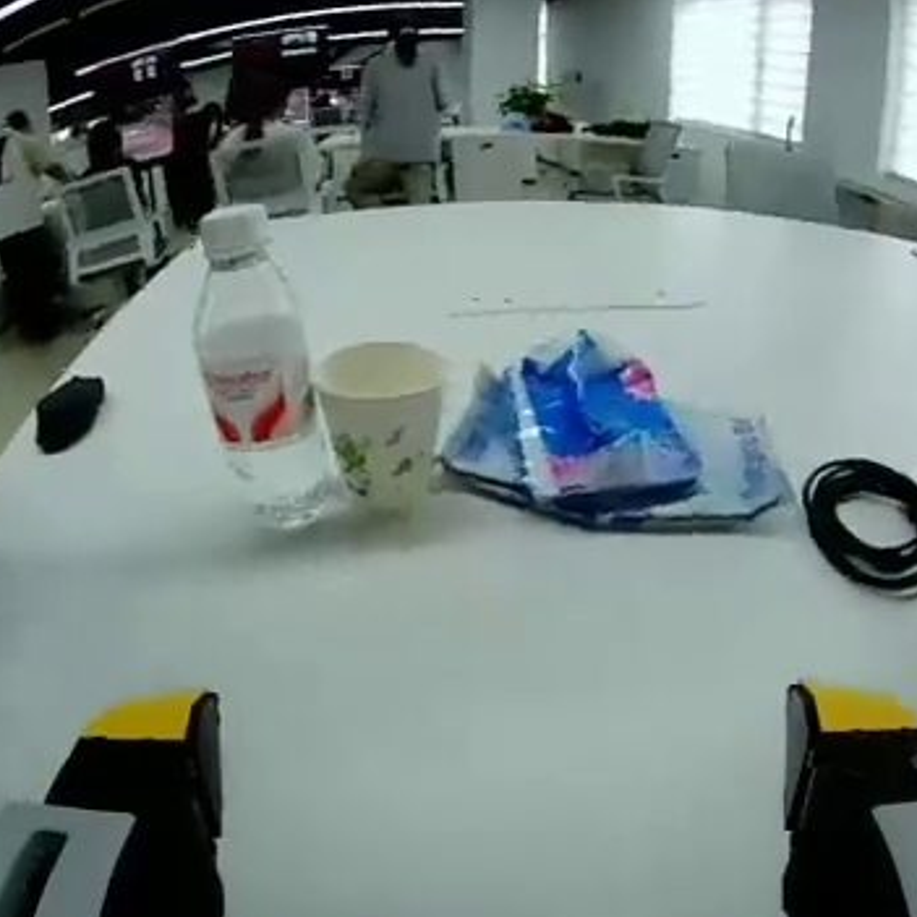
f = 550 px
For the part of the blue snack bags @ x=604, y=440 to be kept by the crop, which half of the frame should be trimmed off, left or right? Left.
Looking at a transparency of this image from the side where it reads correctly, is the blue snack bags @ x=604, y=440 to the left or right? Right.
